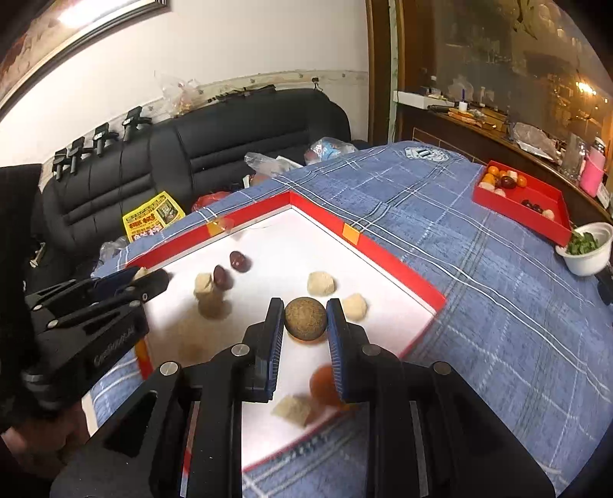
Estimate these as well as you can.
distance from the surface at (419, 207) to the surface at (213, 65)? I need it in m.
1.272 m
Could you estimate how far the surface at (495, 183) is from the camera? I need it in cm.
37.9 cm
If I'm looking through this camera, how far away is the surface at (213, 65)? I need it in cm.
90.7 cm
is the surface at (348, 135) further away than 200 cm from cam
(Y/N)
N
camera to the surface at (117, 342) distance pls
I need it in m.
0.078 m
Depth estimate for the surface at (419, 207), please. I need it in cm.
34.6 cm
